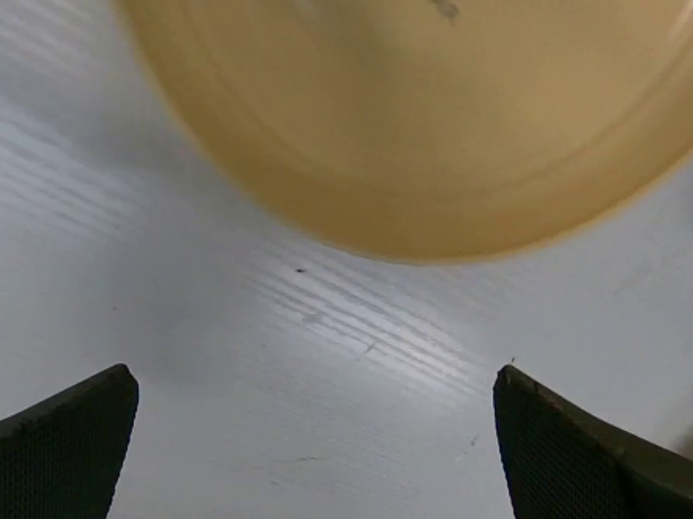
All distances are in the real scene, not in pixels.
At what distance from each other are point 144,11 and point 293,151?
0.056m

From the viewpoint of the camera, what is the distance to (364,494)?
0.287m

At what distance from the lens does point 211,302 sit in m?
0.216

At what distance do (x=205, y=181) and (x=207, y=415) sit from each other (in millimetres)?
100

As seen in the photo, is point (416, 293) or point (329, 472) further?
point (329, 472)

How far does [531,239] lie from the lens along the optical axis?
0.203 meters

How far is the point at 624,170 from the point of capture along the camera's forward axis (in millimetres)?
206

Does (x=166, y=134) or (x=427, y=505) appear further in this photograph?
(x=427, y=505)

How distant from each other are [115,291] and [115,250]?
16 mm

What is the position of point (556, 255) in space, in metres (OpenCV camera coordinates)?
(0.081, -0.001, 0.240)

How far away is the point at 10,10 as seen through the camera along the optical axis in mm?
160

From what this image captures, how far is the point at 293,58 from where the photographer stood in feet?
0.580

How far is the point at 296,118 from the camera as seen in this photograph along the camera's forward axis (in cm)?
18.4

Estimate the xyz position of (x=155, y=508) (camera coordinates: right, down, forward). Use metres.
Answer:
(-0.084, 0.109, 0.262)

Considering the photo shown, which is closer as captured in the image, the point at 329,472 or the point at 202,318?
the point at 202,318

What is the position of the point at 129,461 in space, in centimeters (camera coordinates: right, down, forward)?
(-8.8, 8.3, 24.5)

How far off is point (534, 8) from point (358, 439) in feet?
0.590

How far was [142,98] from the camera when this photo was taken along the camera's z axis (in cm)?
17.8

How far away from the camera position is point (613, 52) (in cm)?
19.8

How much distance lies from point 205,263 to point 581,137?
13.1 cm

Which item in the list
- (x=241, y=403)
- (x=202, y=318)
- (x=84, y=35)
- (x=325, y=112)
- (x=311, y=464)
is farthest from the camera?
(x=311, y=464)

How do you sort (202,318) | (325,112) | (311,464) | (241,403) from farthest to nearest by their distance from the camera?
(311,464)
(241,403)
(202,318)
(325,112)
